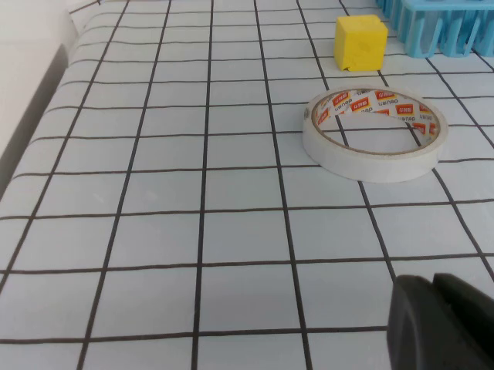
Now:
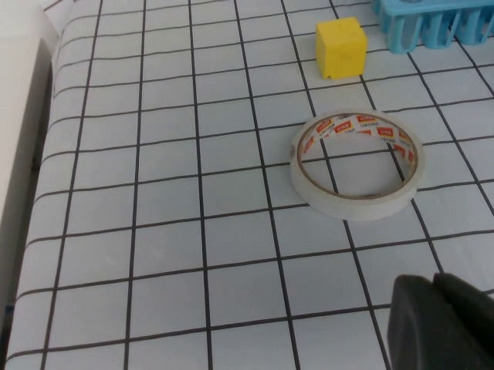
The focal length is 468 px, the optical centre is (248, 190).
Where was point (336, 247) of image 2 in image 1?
[349, 203]
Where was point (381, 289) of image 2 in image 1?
[399, 245]
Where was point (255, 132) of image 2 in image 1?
[268, 106]
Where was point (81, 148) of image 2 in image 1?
[85, 105]
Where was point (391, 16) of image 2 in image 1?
[412, 13]
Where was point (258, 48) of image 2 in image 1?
[276, 45]
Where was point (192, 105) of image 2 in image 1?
[205, 82]
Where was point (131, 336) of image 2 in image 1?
[109, 266]
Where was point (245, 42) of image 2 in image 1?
[263, 41]
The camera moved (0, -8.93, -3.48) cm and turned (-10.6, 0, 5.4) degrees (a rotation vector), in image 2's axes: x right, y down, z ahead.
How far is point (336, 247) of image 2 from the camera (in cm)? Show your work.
In image 1: (349, 203)
Lens distortion: small
With the camera's turn undone = (349, 203) rotated by (10.6, 0, -5.4) degrees = (347, 106)
Parallax in y = 106 - 247 = -141 px
Pixels from centre = 106 - 190 = -84 px
Depth = (focal length * move down - pixels from centre * move ahead) / parallax = (468 * (-8.93) - (-84) * (-3.48)) / (-141) = (-4179.24 - 292.32) / (-141) = -4471.56 / (-141) = 31.7 cm
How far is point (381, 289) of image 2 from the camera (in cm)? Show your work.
In image 1: (399, 245)
Lens distortion: small
With the camera's turn undone = (399, 245) rotated by (10.6, 0, -5.4) degrees = (399, 144)
Parallax in y = 144 - 289 = -145 px
Pixels from centre = 144 - 190 = -46 px
Depth = (focal length * move down - pixels from centre * move ahead) / parallax = (468 * (-8.93) - (-46) * (-3.48)) / (-145) = (-4179.24 - 160.08) / (-145) = -4339.32 / (-145) = 29.9 cm
